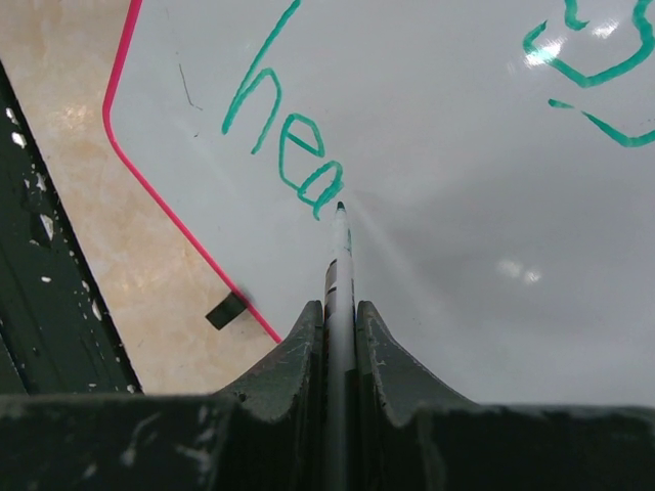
The range from the camera to the point at <543, 259> is 6.1 in.
The estimated depth of the point at <403, 227> from the camera is 7.3 in.
The point at <412, 222> lies at roughly 7.1 in from the camera.
